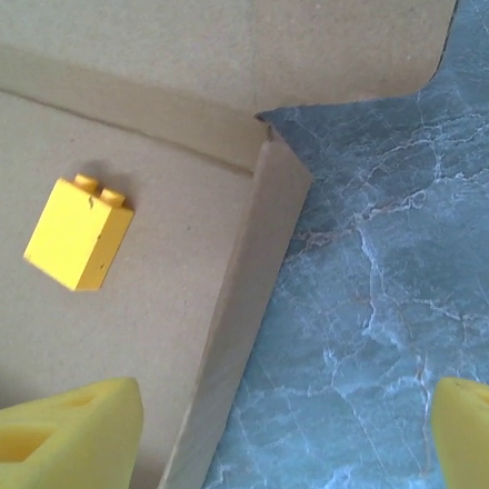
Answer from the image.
[request] Give the horizontal offset in the image from the fingertips to the plain brown cardboard paper box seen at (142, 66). Use a full sentence.
[reply] Laterally, the plain brown cardboard paper box lies away from the gripper tips by 65 millimeters left.
[request] What is the projected distance from the fingertips to the plain brown cardboard paper box along the approach direction? Use a full sentence.
[reply] The approach depth from the fingertips to the plain brown cardboard paper box is about 142 millimeters.
[request] wrist cam says up or down from the gripper axis for the plain brown cardboard paper box? Use a full sentence.
[reply] Seen from the hand camera, aiming at the plain brown cardboard paper box calls for a shift up.
